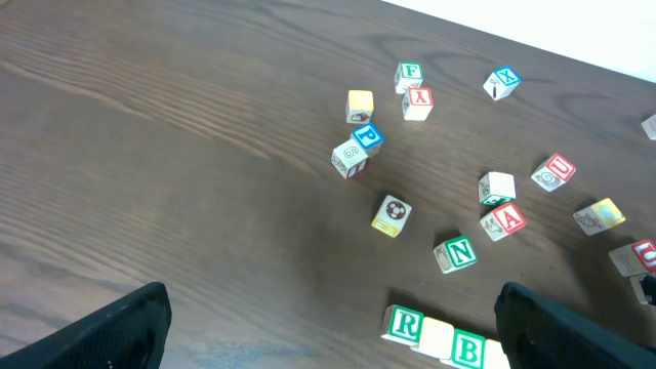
Q1. Moving from the plain-sided block near (495, 183) to the pale wooden cube near (393, 214), does the horizontal pixel coordinate increase?
(a) no
(b) yes
A1. (a) no

Q2. The pale wooden cube near (393, 214) is not as close as the plain-sided block near (495, 183) to which side edge of the photo, right or left?
(a) right
(b) left
A2. (a) right

